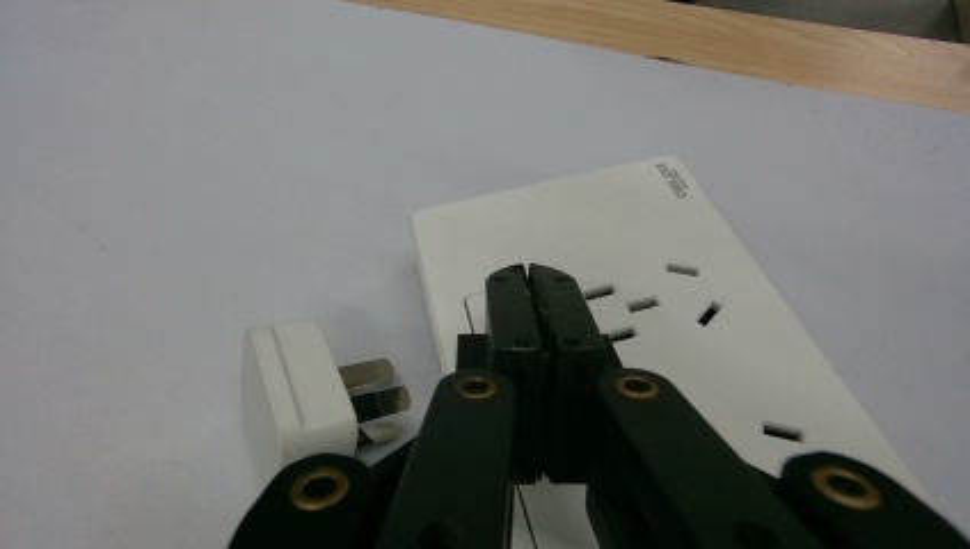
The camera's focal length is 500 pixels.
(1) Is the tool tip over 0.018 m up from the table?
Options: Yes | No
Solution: Yes
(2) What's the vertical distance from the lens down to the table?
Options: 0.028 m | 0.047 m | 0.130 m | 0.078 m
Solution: 0.130 m
